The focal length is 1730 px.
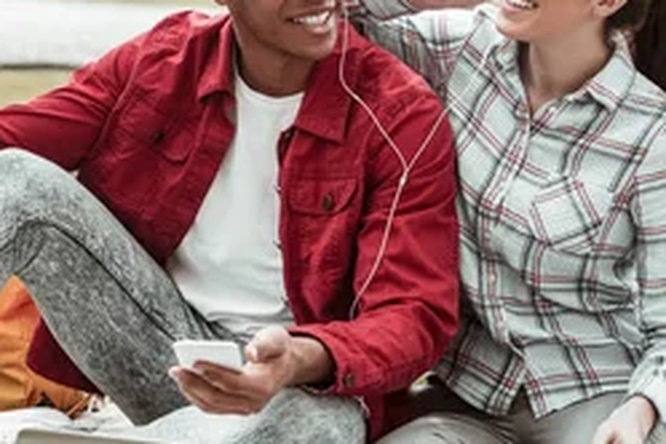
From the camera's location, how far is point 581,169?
385 cm

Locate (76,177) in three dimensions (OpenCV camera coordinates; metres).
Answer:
(-0.59, -0.10, 4.02)

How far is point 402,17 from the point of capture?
4.17 m

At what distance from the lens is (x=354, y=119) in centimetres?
385

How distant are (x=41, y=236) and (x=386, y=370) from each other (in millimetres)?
777

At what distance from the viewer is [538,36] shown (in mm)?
3838

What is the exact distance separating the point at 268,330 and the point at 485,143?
87 cm

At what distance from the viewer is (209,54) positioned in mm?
4038

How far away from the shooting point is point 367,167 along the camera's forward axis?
383 centimetres

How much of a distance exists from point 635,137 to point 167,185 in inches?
41.7

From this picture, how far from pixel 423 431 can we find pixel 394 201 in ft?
1.74

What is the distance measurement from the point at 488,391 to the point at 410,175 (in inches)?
22.0

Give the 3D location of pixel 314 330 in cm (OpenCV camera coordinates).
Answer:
(-4, 22, 350)

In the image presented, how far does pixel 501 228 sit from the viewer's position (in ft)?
12.7

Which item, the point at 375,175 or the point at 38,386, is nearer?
the point at 375,175

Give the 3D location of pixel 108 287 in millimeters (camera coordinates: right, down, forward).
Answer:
(-481, 140, 3740)

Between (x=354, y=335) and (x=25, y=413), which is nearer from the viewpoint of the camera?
(x=354, y=335)

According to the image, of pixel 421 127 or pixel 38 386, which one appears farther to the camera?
pixel 38 386

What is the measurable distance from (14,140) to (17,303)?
2.26ft

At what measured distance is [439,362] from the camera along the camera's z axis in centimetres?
407

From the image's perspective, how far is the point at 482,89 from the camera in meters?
4.04
